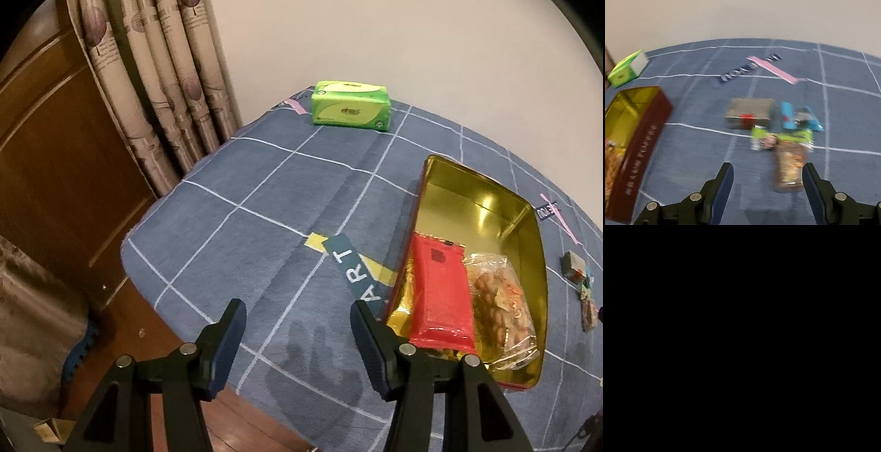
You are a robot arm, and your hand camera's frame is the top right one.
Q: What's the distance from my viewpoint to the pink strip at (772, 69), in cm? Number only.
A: 29.5
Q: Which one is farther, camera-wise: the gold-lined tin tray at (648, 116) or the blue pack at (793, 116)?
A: gold-lined tin tray
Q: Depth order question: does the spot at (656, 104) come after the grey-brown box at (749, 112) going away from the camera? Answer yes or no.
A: yes
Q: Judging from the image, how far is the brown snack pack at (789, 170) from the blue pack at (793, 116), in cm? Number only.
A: 6.9
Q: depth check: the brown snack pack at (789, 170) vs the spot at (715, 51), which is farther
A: spot at (715, 51)
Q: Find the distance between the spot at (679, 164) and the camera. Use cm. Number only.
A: 20.0
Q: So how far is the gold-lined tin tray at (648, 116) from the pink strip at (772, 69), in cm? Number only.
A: 23.8
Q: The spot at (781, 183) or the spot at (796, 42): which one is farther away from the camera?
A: spot at (796, 42)
